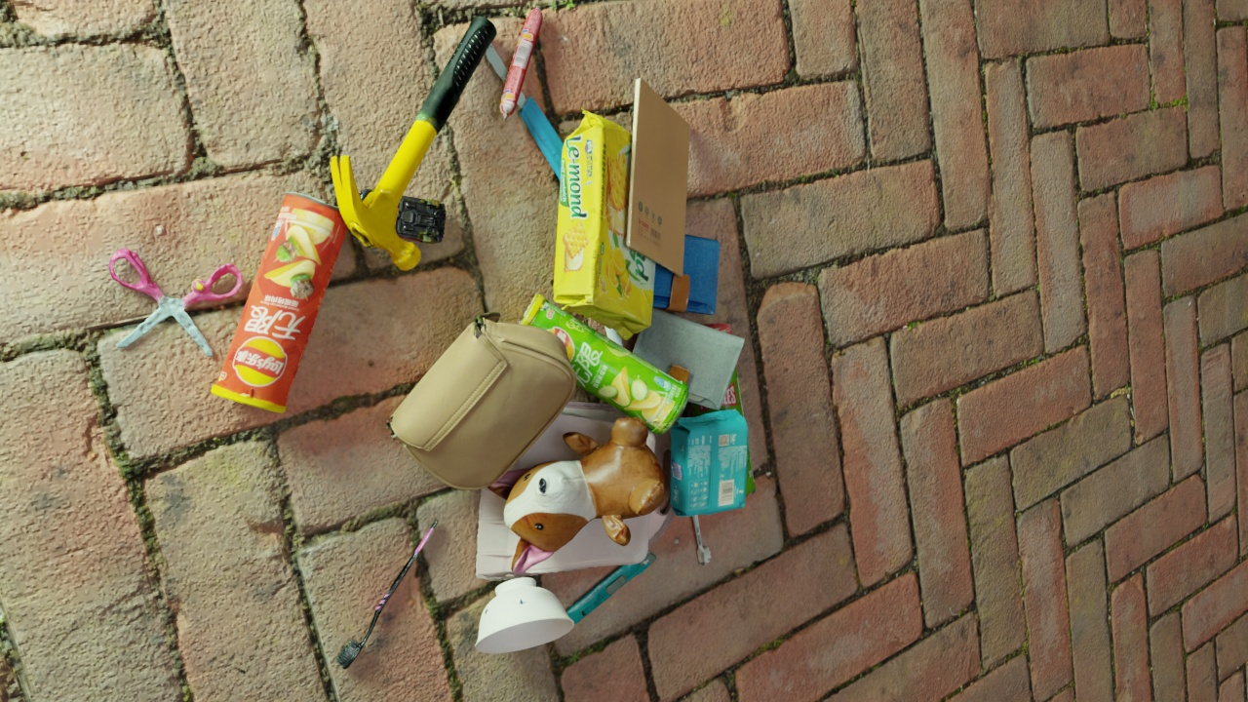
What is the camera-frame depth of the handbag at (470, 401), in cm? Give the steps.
Edges: (554, 334), (428, 473)
Real span across the view ≈ 20.7 cm
Span in the image = √((554 - 428)² + (473 - 334)²) = 188 px
Focal length ≈ 890 px
Distance = focal length · real span / span in the image = 890 · 20.7 / 188 = 98.0 cm
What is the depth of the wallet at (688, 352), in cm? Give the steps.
Edges: (635, 343), (732, 376)
Real span across the view ≈ 13.1 cm
Span in the image = √((732 - 635)² + (376 - 343)²) = 102 px
Distance = focal length · real span / span in the image = 890 · 13.1 / 102 = 114.3 cm
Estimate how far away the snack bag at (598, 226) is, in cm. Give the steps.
Edges: (612, 121), (601, 323)
Real span across the view ≈ 24.0 cm
Span in the image = √((612 - 601)² + (323 - 121)²) = 202 px
Distance = focal length · real span / span in the image = 890 · 24.0 / 202 = 105.7 cm
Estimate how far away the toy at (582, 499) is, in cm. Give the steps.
Edges: (485, 489), (668, 491)
Real span across the view ≈ 20.7 cm
Span in the image = √((668 - 485)² + (491 - 489)²) = 183 px
Distance = focal length · real span / span in the image = 890 · 20.7 / 183 = 100.7 cm
